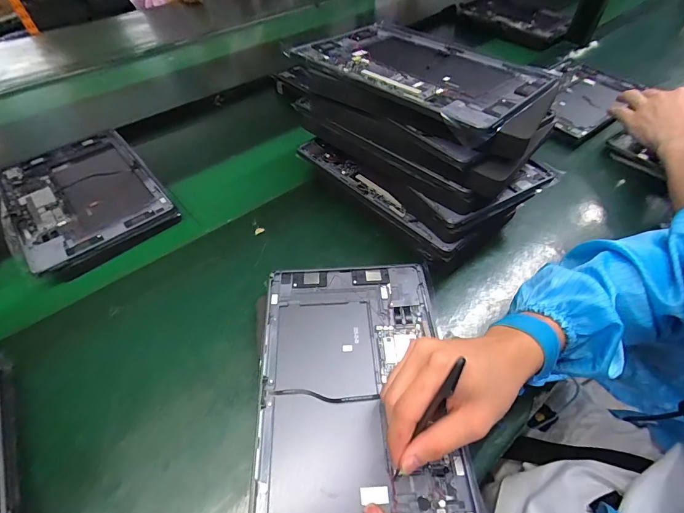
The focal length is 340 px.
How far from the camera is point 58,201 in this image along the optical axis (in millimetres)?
472

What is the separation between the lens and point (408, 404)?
0.786 ft

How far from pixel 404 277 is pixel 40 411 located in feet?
1.260

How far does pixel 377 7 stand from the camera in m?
0.942

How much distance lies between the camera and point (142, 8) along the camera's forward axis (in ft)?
3.836

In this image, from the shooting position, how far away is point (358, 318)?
357 mm

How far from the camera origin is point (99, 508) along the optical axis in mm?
279

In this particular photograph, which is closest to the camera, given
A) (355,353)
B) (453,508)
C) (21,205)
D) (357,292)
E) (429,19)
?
(453,508)

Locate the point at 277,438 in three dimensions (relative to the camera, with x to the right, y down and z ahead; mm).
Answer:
(-55, 153, 288)

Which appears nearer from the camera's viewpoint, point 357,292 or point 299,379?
point 299,379

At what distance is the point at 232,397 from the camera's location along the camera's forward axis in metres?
0.331

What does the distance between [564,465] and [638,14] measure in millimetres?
989

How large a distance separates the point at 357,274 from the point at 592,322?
0.219 m

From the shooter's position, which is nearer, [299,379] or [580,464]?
[299,379]

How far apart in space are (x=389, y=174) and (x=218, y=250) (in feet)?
0.773

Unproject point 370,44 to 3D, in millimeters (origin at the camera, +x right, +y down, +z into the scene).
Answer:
(38, -281, 455)

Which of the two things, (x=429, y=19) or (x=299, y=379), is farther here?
(x=429, y=19)

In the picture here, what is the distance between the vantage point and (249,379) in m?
0.342

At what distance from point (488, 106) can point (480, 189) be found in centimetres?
8.0

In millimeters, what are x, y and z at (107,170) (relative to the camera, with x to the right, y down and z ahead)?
(-355, -130, 518)

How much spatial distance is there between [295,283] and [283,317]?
4.2 cm

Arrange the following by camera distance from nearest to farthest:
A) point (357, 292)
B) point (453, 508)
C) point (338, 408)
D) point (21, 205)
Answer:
point (453, 508), point (338, 408), point (357, 292), point (21, 205)

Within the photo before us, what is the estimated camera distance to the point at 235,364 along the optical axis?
352 mm
